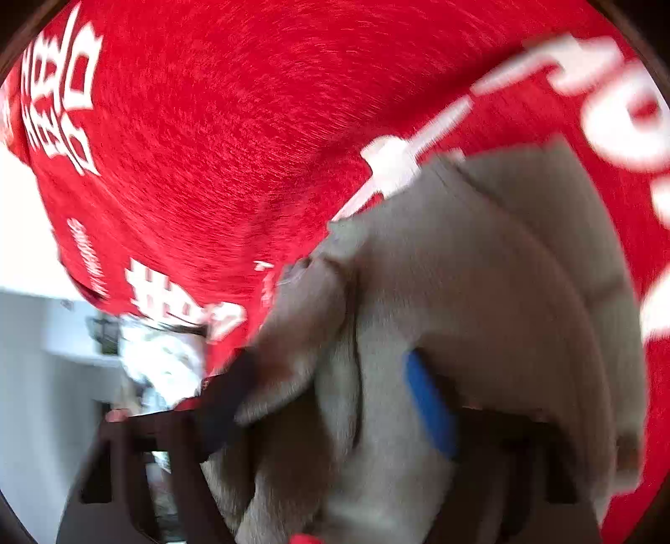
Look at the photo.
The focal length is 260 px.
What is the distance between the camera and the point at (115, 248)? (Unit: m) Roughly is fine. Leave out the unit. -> 0.39
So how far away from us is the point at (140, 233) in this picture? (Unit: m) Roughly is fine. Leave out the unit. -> 0.31
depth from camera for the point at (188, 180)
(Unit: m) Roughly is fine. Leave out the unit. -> 0.19
